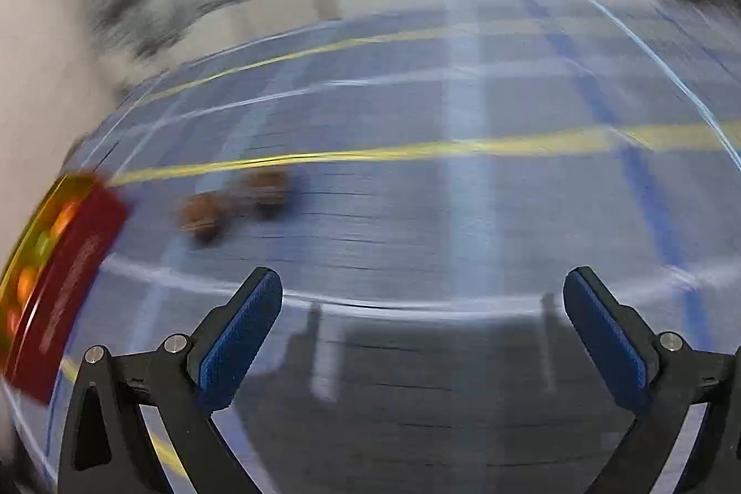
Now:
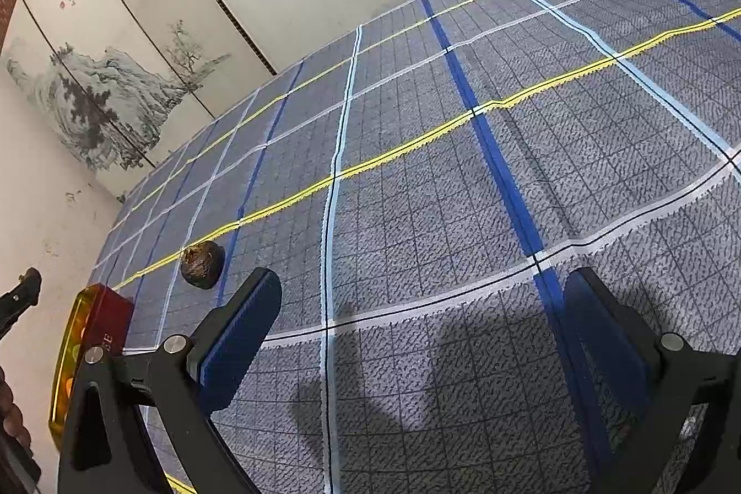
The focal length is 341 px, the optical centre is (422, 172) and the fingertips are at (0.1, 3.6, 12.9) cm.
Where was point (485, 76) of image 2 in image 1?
[603, 100]
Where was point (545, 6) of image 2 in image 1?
[652, 55]
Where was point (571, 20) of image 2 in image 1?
[678, 79]
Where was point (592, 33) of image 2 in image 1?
[697, 100]
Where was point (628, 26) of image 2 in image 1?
[723, 106]
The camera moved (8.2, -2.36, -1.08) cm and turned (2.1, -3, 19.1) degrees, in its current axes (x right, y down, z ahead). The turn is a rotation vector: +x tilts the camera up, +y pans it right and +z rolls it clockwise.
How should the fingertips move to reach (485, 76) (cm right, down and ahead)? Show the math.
In image 1: (603, 100)
Lens distortion: too large to triangulate
Depth by eye: about 23.4 cm
Right of the camera: about 4.5 cm
Down from the camera: about -6.8 cm
Offset = (right, down, depth) - fingertips = (4.5, -6.8, 23.4) - (0.1, 3.6, 12.9) = (4.4, -10.4, 10.5) cm
Between the fingers? no
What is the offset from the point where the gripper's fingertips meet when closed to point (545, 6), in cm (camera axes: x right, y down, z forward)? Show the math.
In image 1: (652, 55)
Lens distortion: too large to triangulate
Depth by eye: about 27.6 cm
Right of the camera: about 11.5 cm
Down from the camera: about -15.4 cm
Offset = (right, down, depth) - fingertips = (11.5, -15.4, 27.6) - (0.1, 3.6, 12.9) = (11.4, -19.0, 14.7) cm
Between the fingers? no
